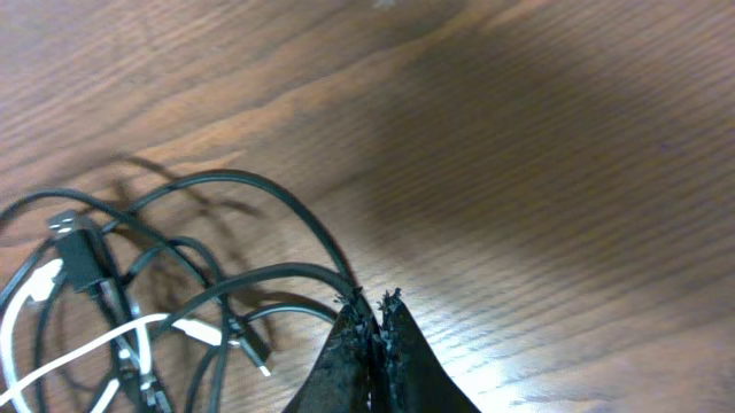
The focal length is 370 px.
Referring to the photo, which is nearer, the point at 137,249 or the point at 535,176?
the point at 535,176

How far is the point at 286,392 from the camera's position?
188mm

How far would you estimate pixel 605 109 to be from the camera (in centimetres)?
17.6

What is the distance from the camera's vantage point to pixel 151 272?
0.21 meters

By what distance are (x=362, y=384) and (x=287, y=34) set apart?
19.7cm

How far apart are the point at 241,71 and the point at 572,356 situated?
223 mm

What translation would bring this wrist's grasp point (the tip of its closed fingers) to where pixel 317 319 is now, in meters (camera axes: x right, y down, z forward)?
(-0.023, 0.023, 0.094)

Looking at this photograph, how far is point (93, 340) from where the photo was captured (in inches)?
8.19

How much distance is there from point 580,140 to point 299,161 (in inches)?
5.51

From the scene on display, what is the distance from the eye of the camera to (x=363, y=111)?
0.642ft

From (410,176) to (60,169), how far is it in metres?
0.21

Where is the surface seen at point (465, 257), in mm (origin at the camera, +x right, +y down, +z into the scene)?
(49, 26, 181)

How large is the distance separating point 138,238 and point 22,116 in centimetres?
11.6

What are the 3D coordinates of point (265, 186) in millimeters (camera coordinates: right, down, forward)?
(-53, -10, 200)

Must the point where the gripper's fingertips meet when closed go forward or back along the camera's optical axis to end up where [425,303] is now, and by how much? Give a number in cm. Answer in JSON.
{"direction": "forward", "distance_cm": 8.7}

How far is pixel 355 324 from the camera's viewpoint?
0.272ft

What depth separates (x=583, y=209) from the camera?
174 millimetres

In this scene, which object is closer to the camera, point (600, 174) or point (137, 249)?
point (600, 174)

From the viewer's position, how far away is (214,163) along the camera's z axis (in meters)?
0.21

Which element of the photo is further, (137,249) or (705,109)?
(137,249)

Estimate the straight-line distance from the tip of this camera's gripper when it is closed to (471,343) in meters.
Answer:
0.10

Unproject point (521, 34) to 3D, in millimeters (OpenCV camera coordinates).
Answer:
(79, -86, 186)

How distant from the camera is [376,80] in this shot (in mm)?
196

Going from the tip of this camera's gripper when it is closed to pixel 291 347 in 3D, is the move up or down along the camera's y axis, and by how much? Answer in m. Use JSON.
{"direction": "down", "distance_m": 0.038}

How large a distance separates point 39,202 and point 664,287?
339 millimetres
